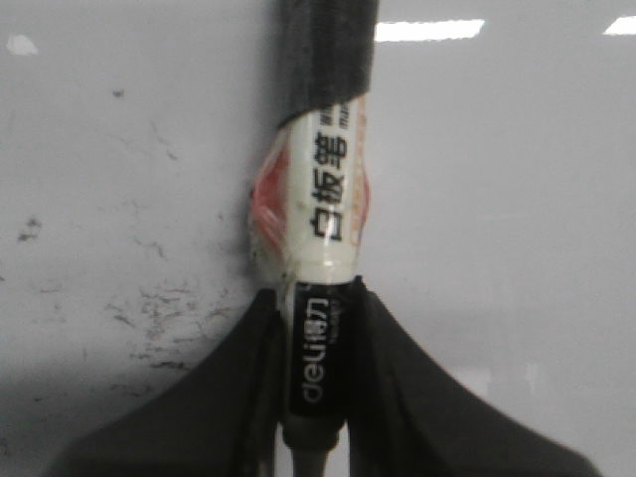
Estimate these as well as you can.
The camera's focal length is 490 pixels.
If I drew a straight line from the surface at (352, 285) to the surface at (156, 99), how long would it be?
(A) 9.9 cm (B) 6.2 cm
-> B
If I drew a straight line from the surface at (291, 212) to the surface at (474, 34), how long would it be?
(A) 3.1 cm (B) 6.1 cm (C) 12.1 cm (D) 1.5 cm
-> B
If I drew a straight line from the surface at (11, 17) to the surface at (89, 202), how long would it be?
(A) 7.9 cm (B) 26.2 cm (C) 14.3 cm (D) 4.3 cm
-> D
I'd like the distance from the camera to the surface at (11, 17).
(A) 36.1 cm (B) 15.9 cm (C) 23.9 cm (D) 10.5 cm
-> D
How far away does the surface at (474, 34) sit from the point where this was shot?
(A) 11.6 cm (B) 23.1 cm (C) 5.8 cm
-> A
Camera distance of the surface at (89, 202)?
(A) 11.9 cm (B) 23.7 cm
-> A
